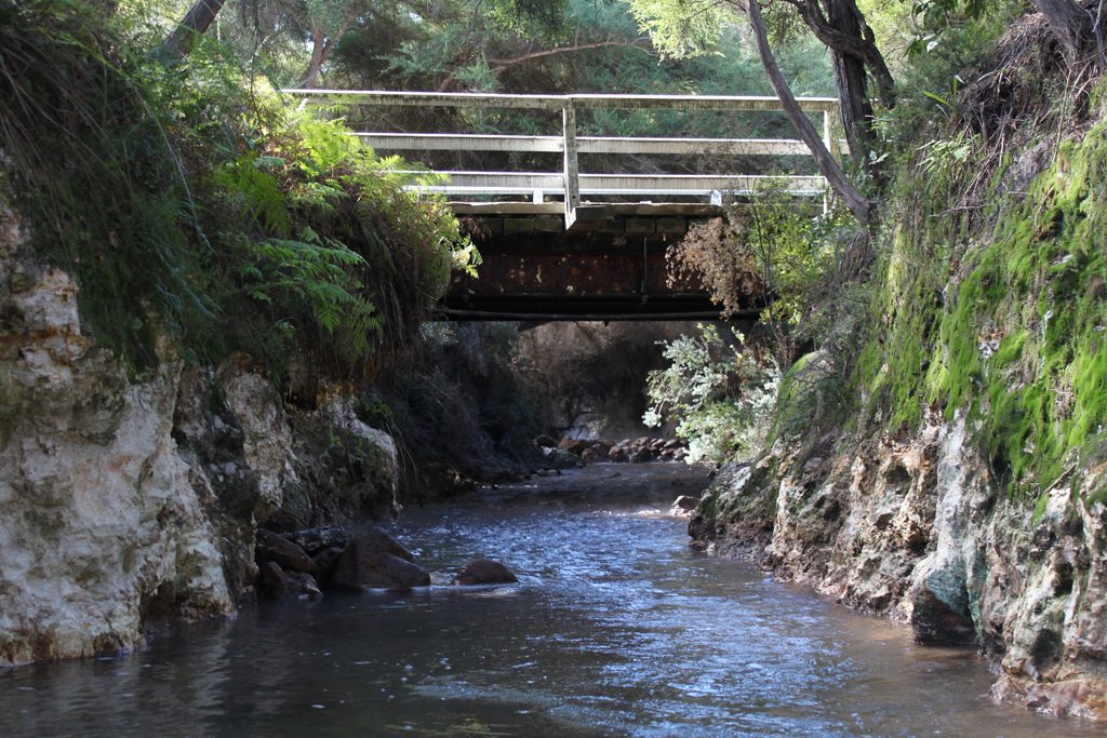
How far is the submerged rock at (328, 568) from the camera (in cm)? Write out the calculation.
Opposite edges: (338, 545), (321, 587)
Real size ≈ 38.8 cm
Size in pixels = √((338 - 321)² + (587 - 545)²) = 45 px
Focal length ≈ 1180 px
Depth = focal length · real size / size in pixels = 1180 · 38.8 / 45 = 1017.4 cm
